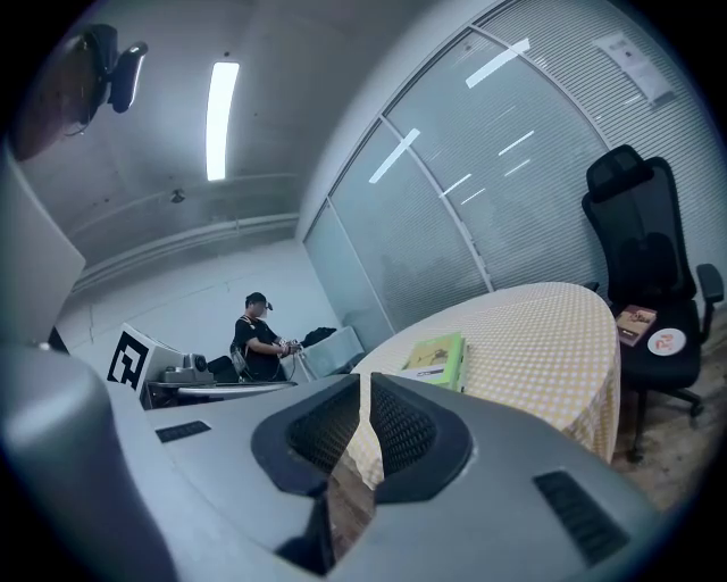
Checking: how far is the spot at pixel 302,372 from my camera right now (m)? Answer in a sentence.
The spot at pixel 302,372 sits 1.96 m from the camera.
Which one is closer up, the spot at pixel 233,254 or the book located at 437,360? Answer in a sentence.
Comparing how far the spot at pixel 233,254 and the book located at 437,360 are from the camera, the nearer is the book located at 437,360.
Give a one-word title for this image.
Office
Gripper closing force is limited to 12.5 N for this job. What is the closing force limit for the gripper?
The gripper's closing force is limited to 12.5 N.
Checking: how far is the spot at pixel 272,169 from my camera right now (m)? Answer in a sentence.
From where the picture was taken, the spot at pixel 272,169 is about 2.14 m away.
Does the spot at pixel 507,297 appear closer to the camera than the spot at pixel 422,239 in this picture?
Yes
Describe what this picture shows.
A wide fisheye view past a gripper shows an office-like room with a cloth-covered round table, a black chair, frosted glass panels and someone in a dark cap in the background.
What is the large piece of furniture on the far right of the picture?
A black office chair
